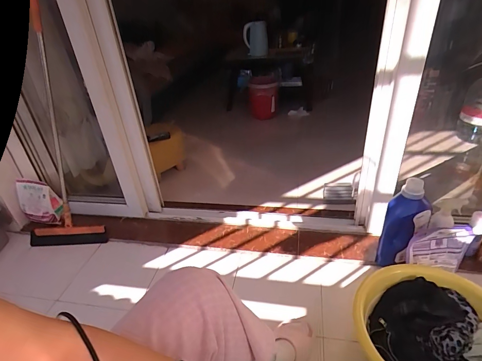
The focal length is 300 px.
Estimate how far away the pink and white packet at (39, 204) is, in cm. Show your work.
Edges: (18, 201), (62, 201)
True size ≈ 19.6 cm
Apparent size = 62 - 18 = 44 px
Depth = focal length * true size / apparent size = 300 * 19.6 / 44 = 133.6 cm
